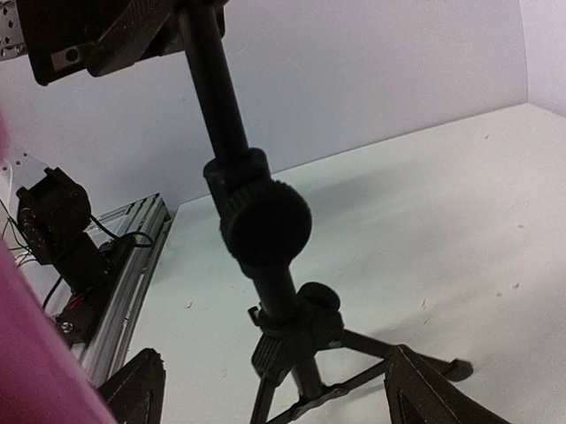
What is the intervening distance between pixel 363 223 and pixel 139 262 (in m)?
0.29

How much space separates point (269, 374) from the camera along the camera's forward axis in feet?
0.36

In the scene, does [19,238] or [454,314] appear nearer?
[454,314]

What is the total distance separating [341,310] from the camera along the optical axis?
0.759 feet

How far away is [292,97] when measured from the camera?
432mm

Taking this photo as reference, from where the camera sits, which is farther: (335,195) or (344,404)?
(335,195)

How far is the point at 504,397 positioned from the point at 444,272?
0.12 meters

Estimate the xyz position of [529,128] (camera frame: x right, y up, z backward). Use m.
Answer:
(0.414, 0.138, -0.367)

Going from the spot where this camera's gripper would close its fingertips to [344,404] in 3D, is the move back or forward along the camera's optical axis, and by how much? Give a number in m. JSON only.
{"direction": "forward", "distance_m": 0.072}

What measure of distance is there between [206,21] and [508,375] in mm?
234

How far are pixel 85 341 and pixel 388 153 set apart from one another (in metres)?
0.47

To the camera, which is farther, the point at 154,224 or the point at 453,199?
the point at 154,224

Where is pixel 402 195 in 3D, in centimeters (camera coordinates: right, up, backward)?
(14.6, 2.0, -33.3)

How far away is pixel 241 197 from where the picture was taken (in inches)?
2.82

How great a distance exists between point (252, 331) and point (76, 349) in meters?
0.21

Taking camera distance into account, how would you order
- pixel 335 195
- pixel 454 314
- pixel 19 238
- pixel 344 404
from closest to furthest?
pixel 344 404, pixel 454 314, pixel 335 195, pixel 19 238

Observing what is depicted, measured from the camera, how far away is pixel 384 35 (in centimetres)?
38.8

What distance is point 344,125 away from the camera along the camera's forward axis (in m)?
0.46

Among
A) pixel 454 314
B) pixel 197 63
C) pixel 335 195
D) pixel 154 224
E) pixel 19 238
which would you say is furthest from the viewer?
pixel 19 238

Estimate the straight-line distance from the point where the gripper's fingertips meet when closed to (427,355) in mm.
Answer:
137

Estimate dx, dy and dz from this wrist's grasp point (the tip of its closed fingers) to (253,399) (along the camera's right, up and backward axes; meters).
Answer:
(-0.016, -0.079, -0.092)

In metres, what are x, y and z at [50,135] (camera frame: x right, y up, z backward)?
(-0.399, 0.136, -0.423)

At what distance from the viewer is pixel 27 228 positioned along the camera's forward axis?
10.16 inches

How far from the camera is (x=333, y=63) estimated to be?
0.41m

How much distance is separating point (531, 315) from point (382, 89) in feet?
1.26

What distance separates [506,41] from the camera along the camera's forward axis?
1.261 feet

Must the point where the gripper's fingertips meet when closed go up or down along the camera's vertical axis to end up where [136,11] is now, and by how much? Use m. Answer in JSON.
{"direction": "up", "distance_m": 0.107}
